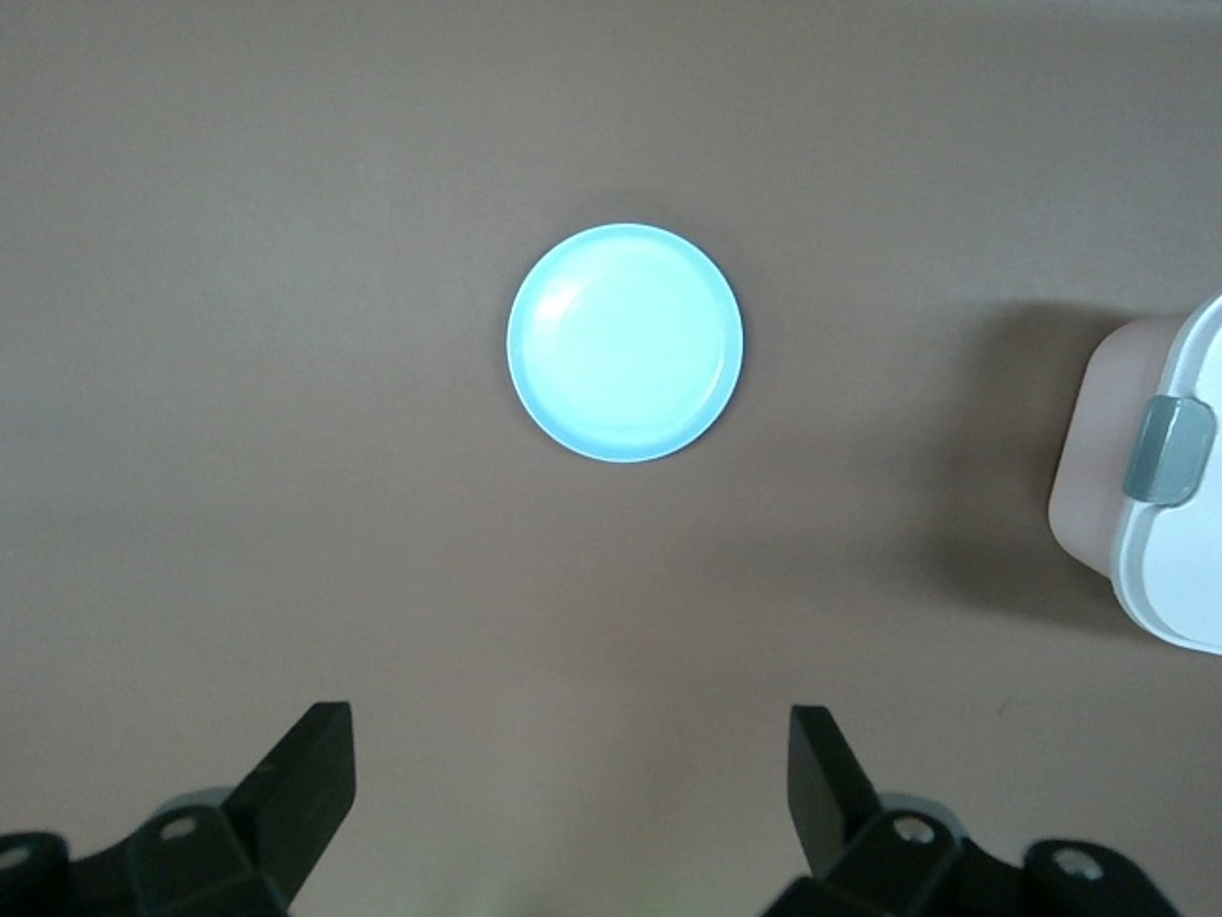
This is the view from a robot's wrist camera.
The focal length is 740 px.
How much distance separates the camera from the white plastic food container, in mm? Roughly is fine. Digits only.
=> 450
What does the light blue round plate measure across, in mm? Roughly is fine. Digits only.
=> 184
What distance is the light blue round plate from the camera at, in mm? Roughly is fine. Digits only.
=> 592
